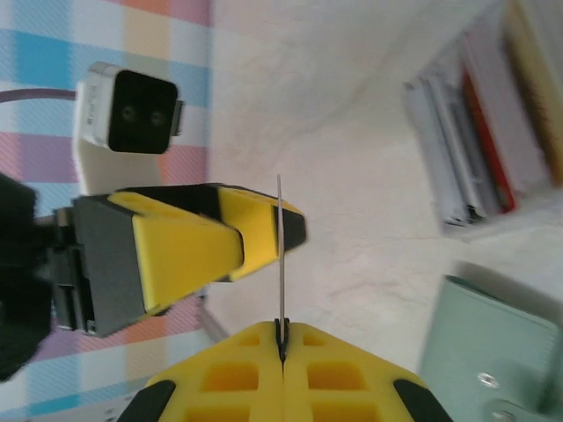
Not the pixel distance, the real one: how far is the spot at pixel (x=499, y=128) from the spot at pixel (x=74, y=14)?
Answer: The spot at pixel (x=74, y=14) lies at a distance from the spot at pixel (x=499, y=128) of about 752 mm.
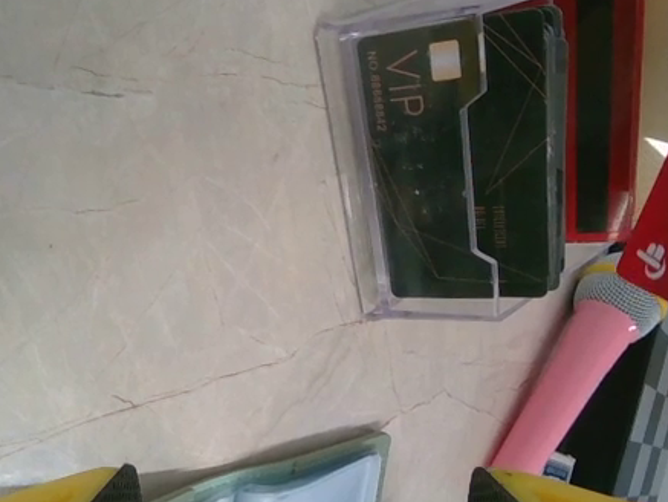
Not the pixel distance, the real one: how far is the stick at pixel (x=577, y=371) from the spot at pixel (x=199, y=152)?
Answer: The spot at pixel (x=199, y=152) lies at a distance from the stick at pixel (x=577, y=371) of about 279 mm.
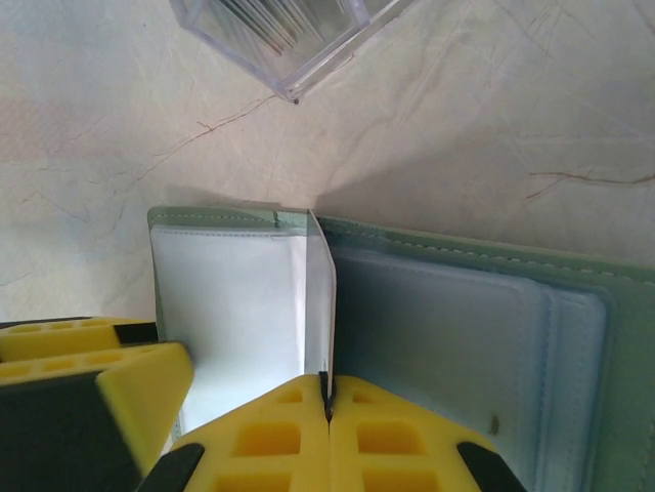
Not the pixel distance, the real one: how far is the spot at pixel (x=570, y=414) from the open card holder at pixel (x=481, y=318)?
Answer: The open card holder at pixel (x=481, y=318) lies at a distance from the spot at pixel (x=570, y=414) of about 26 mm.
